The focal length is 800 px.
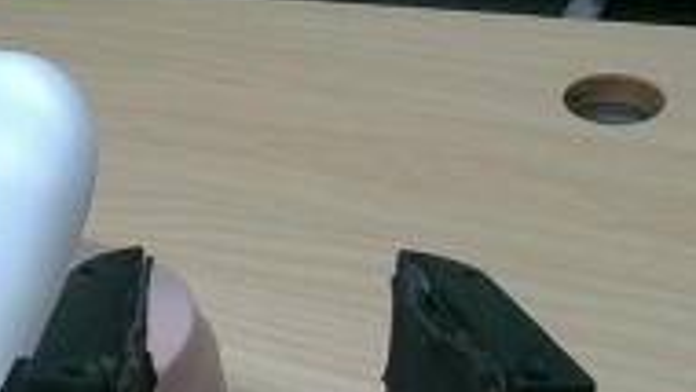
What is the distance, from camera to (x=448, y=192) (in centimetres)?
41.0

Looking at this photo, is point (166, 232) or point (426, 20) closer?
point (166, 232)

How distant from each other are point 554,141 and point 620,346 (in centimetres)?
13.7

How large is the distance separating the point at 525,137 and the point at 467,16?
139mm

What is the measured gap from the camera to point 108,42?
568 millimetres

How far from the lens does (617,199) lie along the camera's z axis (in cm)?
39.7

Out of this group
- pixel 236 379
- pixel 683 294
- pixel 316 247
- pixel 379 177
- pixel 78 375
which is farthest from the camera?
pixel 379 177

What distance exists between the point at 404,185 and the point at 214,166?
0.345 feet

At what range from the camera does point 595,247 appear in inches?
14.71

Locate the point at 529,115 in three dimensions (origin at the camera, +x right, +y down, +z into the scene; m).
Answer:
(0.094, -0.042, 0.455)

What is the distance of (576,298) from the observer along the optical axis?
350 millimetres

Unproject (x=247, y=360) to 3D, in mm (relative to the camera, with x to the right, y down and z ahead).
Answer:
(-43, 70, 331)

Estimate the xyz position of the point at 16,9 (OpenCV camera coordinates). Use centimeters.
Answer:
(-27.2, -15.5, 63.1)

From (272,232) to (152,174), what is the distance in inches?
3.57

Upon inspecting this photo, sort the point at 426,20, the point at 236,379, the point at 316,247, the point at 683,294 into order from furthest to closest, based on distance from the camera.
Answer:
the point at 426,20 > the point at 316,247 > the point at 683,294 > the point at 236,379

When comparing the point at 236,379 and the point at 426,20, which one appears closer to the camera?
the point at 236,379

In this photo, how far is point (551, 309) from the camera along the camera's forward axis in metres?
0.346

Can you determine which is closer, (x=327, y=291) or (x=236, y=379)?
(x=236, y=379)

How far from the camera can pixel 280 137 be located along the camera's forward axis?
0.457m

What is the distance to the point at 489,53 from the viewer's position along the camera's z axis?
1.676 ft

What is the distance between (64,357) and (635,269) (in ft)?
1.072

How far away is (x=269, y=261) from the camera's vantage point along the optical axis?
37.9cm

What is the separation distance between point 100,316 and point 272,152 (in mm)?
371
